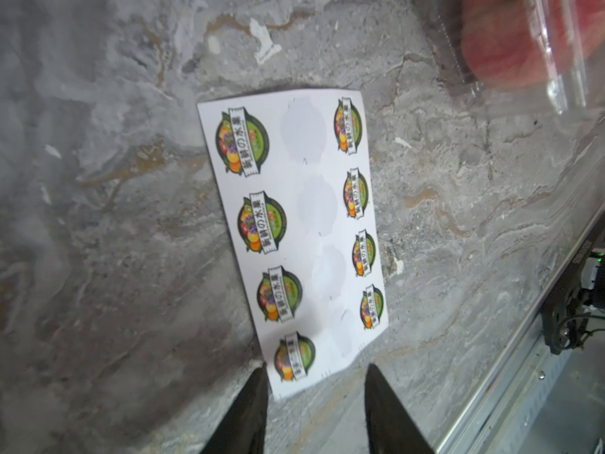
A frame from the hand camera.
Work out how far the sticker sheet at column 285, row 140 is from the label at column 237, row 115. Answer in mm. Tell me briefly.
Somewhere around 20 mm.

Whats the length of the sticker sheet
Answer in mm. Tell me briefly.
Best guess, 129 mm.

